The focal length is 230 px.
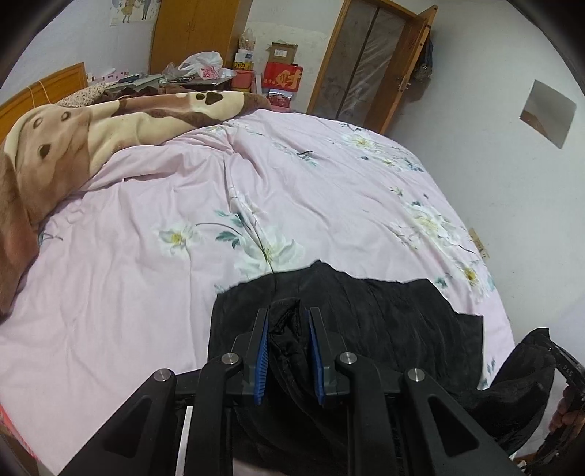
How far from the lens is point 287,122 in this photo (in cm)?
84.5

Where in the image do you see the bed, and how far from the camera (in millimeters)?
(146, 293), 316 millimeters

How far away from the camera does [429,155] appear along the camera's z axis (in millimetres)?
1576

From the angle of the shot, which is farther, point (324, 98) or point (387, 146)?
point (324, 98)

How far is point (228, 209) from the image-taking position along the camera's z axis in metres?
0.461

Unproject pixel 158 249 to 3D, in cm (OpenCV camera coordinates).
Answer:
(-23.7, -1.3, 35.8)

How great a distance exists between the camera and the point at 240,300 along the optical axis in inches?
11.61

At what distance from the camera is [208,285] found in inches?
13.47

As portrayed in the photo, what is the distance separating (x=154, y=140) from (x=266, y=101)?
580mm

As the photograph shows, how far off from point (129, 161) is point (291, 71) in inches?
86.46

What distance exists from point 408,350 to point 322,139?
81.0cm

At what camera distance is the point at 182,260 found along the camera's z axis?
361mm

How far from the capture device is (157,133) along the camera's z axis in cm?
53.5

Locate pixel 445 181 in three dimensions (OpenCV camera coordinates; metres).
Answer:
(1.225, -0.587, 1.400)

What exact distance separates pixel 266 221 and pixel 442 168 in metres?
1.731

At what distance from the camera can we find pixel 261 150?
1.951 feet

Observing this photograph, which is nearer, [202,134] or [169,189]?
[169,189]

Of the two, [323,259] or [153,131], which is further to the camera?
[153,131]
